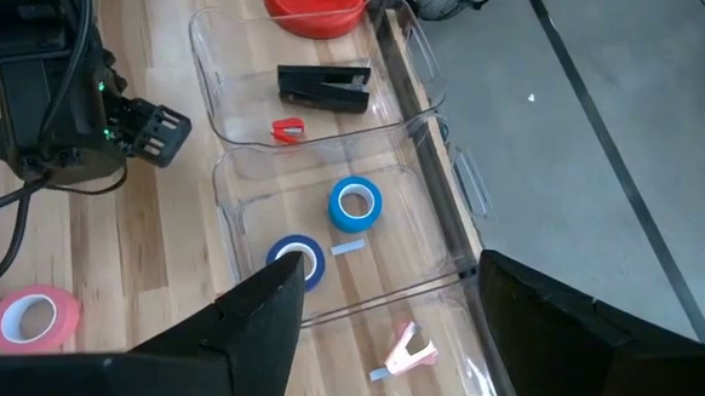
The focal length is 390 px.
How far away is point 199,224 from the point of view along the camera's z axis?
441 millimetres

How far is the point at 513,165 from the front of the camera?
1614mm

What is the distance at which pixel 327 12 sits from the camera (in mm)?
554

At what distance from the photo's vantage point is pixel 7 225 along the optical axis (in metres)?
0.405

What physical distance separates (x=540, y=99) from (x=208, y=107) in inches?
66.38

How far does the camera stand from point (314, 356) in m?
0.413

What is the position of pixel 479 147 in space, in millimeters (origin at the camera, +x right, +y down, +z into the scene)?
(528, -212, 1617)

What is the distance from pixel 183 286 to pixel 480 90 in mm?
1616

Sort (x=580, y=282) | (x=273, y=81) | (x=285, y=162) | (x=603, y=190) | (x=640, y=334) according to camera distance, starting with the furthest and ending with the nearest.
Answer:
(x=603, y=190), (x=580, y=282), (x=273, y=81), (x=285, y=162), (x=640, y=334)

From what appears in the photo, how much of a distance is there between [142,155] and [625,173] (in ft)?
6.390

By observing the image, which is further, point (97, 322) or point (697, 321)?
point (697, 321)

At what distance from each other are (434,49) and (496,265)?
1838mm

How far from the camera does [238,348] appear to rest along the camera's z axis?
61 mm

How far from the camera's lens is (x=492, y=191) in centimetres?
155.0

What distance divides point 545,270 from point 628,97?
1.076 m

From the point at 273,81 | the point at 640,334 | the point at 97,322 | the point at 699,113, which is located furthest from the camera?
the point at 699,113

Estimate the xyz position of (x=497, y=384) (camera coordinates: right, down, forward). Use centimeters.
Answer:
(16.2, 20.9, 43.1)

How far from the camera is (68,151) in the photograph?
10.31 inches

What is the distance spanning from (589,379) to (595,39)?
2.442m

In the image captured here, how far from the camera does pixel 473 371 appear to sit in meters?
0.434

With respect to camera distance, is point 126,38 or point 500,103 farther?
point 500,103

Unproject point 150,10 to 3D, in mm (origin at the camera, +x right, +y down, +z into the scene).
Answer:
(-272, -253, 528)

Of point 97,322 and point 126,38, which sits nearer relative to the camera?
point 97,322
